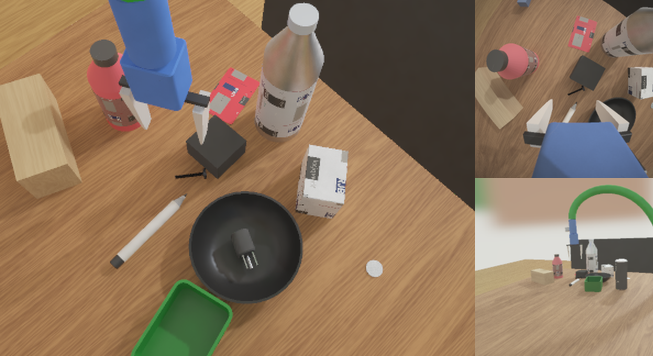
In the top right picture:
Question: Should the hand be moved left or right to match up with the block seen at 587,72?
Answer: Right

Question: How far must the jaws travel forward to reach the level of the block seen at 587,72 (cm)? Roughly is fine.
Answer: 8 cm

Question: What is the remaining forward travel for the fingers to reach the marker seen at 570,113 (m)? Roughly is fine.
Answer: 0.10 m

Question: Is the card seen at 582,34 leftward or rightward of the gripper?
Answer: Right

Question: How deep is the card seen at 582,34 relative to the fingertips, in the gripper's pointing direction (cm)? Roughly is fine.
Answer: 12 cm

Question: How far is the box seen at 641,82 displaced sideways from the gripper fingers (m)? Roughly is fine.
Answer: 0.16 m to the right

